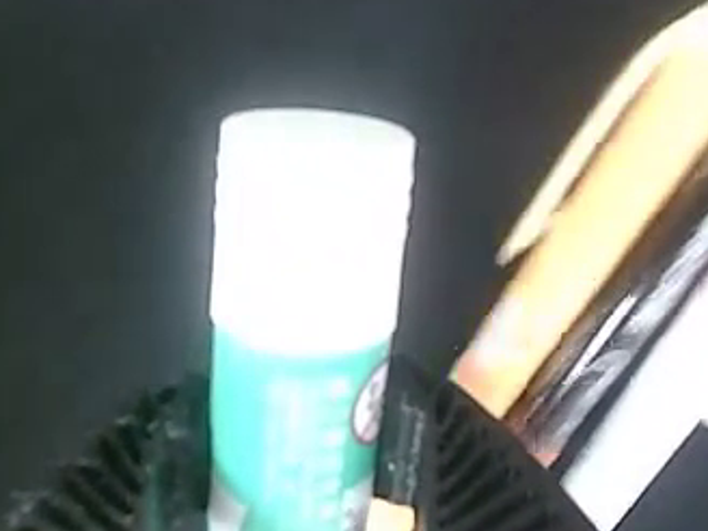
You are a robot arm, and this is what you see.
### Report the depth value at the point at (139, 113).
~15 cm

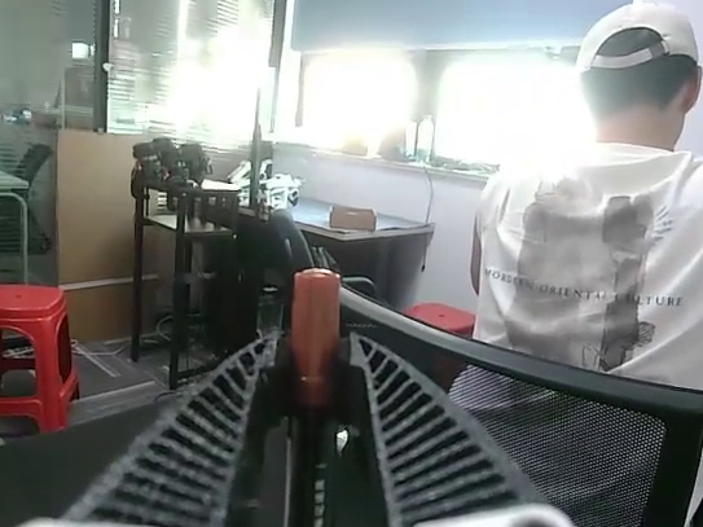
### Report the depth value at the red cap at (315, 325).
~13 cm

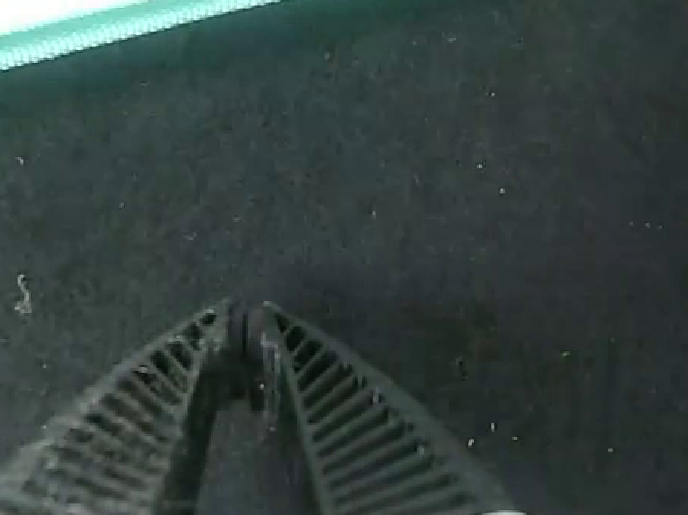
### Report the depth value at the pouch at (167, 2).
~16 cm

